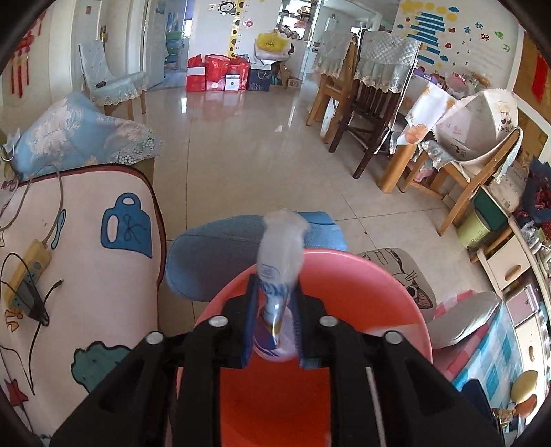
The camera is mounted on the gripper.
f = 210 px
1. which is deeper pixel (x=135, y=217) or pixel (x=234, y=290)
pixel (x=135, y=217)
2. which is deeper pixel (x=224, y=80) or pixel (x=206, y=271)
pixel (x=224, y=80)
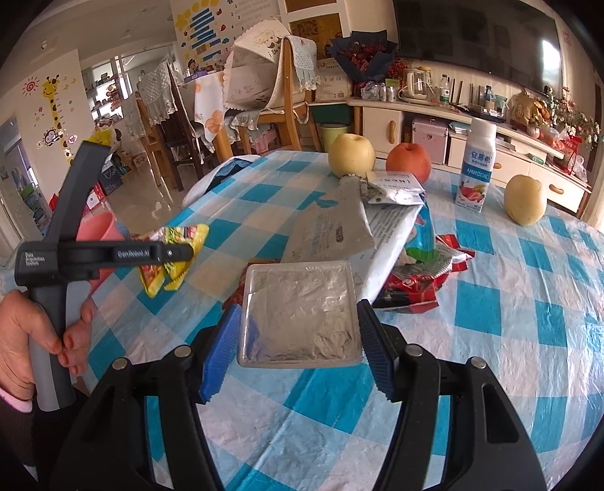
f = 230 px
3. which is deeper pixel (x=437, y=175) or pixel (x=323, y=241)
pixel (x=437, y=175)
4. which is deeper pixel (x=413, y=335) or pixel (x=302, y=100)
pixel (x=302, y=100)
